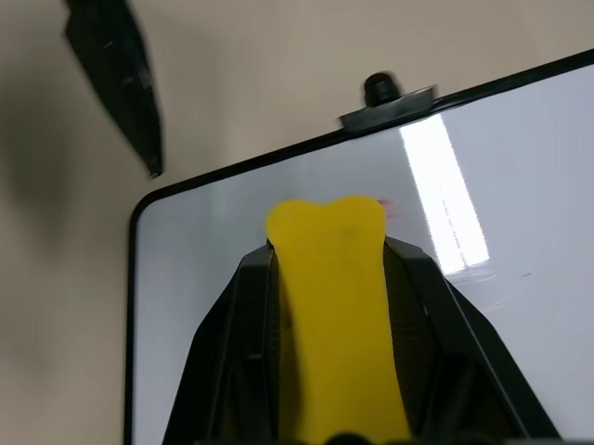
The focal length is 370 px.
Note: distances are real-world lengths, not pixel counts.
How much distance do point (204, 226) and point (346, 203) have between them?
0.06 m

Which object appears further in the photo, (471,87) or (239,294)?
(471,87)

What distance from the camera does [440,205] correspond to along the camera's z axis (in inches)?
4.49

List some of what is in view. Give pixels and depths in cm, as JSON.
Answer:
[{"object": "eraser", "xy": [336, 307], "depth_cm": 9.0}, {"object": "small black knob", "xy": [380, 88], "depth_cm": 12.7}]

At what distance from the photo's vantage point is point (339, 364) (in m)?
0.09

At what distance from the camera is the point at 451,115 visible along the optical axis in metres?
0.12

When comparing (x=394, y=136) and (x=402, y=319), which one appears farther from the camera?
(x=394, y=136)

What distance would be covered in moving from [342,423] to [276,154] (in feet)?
0.30

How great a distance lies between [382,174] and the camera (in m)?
0.12

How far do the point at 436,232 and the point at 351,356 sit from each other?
50 mm

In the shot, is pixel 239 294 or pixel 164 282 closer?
pixel 239 294

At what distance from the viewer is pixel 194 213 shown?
0.14 metres

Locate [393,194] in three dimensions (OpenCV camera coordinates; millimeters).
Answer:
(33, -9, 119)

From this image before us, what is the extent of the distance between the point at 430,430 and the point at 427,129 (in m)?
0.09

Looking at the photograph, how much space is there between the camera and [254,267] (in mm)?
85

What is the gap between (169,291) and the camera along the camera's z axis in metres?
0.14

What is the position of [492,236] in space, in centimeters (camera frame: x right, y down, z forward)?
(5.9, 0.4, 10.8)

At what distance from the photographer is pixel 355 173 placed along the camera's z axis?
0.12 meters
